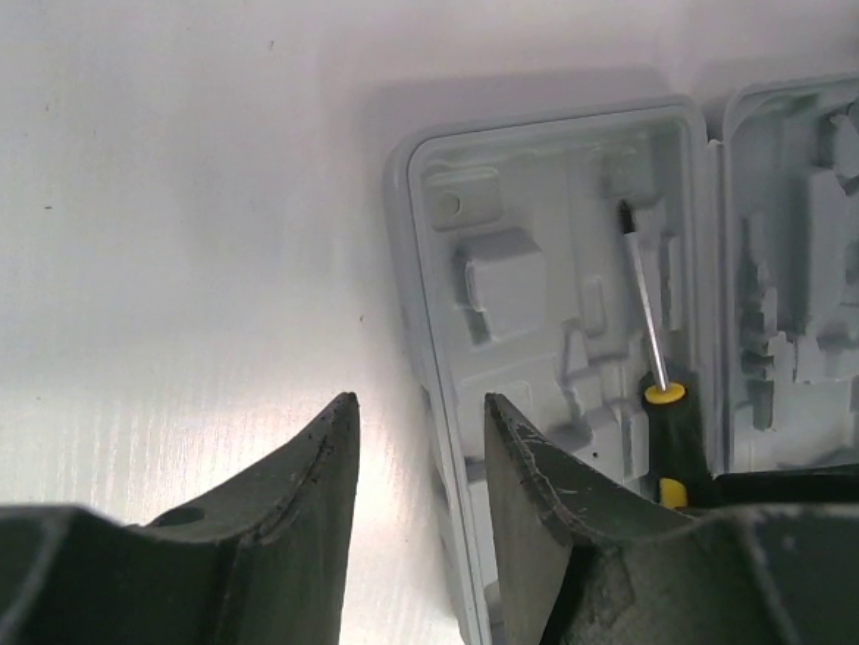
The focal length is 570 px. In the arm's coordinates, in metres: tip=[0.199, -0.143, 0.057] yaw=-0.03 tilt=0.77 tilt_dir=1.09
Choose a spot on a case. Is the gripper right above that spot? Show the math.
Case: at (765, 219)
Going straight down, the gripper lands at: (365, 368)
Error right in the picture ≈ 0.179 m
Error up in the picture ≈ 0.048 m
Picture right, in the arm's axes = (cos(yaw), sin(yaw)) = (cos(-0.03), sin(-0.03)) = (1.000, -0.030)
Picture up, in the arm's axes = (-sin(yaw), cos(yaw)) = (0.030, 1.000)
Move = error right × picture right + error up × picture up = 0.179 × (1.000, -0.030) + 0.048 × (0.030, 1.000) = (0.180, 0.043) m
Goal = tip + move = (0.199, -0.143) + (0.180, 0.043) = (0.379, -0.100) m
Distance to move = √(0.180² + 0.043²) = 0.185 m
Lined up (within 0.02 m)? 0.185 ≥ 0.02, so no
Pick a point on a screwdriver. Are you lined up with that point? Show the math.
Screwdriver: at (670, 404)
Going straight down, the gripper lands at: (365, 368)
Error right in the picture ≈ 0.115 m
Error up in the picture ≈ -0.022 m
Picture right, in the arm's axes = (cos(yaw), sin(yaw)) = (cos(-0.03), sin(-0.03)) = (1.000, -0.030)
Picture up, in the arm's axes = (-sin(yaw), cos(yaw)) = (0.030, 1.000)
Move = error right × picture right + error up × picture up = 0.115 × (1.000, -0.030) + (-0.022) × (0.030, 1.000) = (0.114, -0.025) m
Goal = tip + move = (0.199, -0.143) + (0.114, -0.025) = (0.313, -0.168) m
Distance to move = √(0.114² + (-0.025)²) = 0.117 m
Lined up (within 0.02 m)? 0.117 ≥ 0.02, so no
